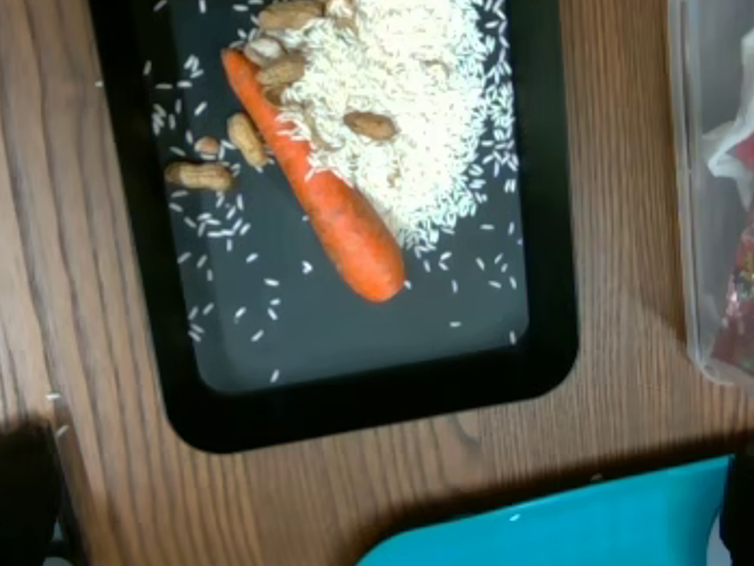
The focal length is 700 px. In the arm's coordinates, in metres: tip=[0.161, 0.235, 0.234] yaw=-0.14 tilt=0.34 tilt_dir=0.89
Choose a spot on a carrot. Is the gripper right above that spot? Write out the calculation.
Carrot: at (359, 245)
Where the gripper would land: (298, 212)
Gap right in the image: about 0.026 m
Gap up in the image: about -0.012 m
Image right, in the arm's axes = (cos(yaw), sin(yaw)) = (cos(-0.14), sin(-0.14)) = (0.990, -0.140)
Image up, in the arm's axes = (-sin(yaw), cos(yaw)) = (0.140, 0.990)
Move = gap right * image right + gap up * image up = 0.026 * (0.990, -0.140) + (-0.012) * (0.140, 0.990) = (0.024, -0.016) m
Goal = tip + move = (0.161, 0.235) + (0.024, -0.016) = (0.185, 0.219) m
Distance to move = sqrt(0.024^2 + (-0.016)^2) = 0.029 m
Lined up (within 0.02 m)? 0.029 >= 0.02, so no
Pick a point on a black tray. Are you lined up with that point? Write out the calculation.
Black tray: at (469, 342)
Where the gripper would land: (298, 212)
Gap right in the image: about 0.086 m
Gap up in the image: about -0.068 m
Image right, in the arm's axes = (cos(yaw), sin(yaw)) = (cos(-0.14), sin(-0.14)) = (0.990, -0.140)
Image up, in the arm's axes = (-sin(yaw), cos(yaw)) = (0.140, 0.990)
Move = gap right * image right + gap up * image up = 0.086 * (0.990, -0.140) + (-0.068) * (0.140, 0.990) = (0.076, -0.079) m
Goal = tip + move = (0.161, 0.235) + (0.076, -0.079) = (0.237, 0.156) m
Distance to move = sqrt(0.076^2 + (-0.079)^2) = 0.110 m
Lined up (within 0.02 m)? 0.110 >= 0.02, so no
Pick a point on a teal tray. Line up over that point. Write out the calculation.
Teal tray: at (599, 545)
Where the gripper would land: (298, 212)
Gap right in the image: about 0.166 m
Gap up in the image: about -0.191 m
Image right, in the arm's axes = (cos(yaw), sin(yaw)) = (cos(-0.14), sin(-0.14)) = (0.990, -0.140)
Image up, in the arm's axes = (-sin(yaw), cos(yaw)) = (0.140, 0.990)
Move = gap right * image right + gap up * image up = 0.166 * (0.990, -0.140) + (-0.191) * (0.140, 0.990) = (0.138, -0.212) m
Goal = tip + move = (0.161, 0.235) + (0.138, -0.212) = (0.299, 0.023) m
Distance to move = sqrt(0.138^2 + (-0.212)^2) = 0.253 m
Lined up to begin with (within 0.02 m)? 0.253 >= 0.02, so no
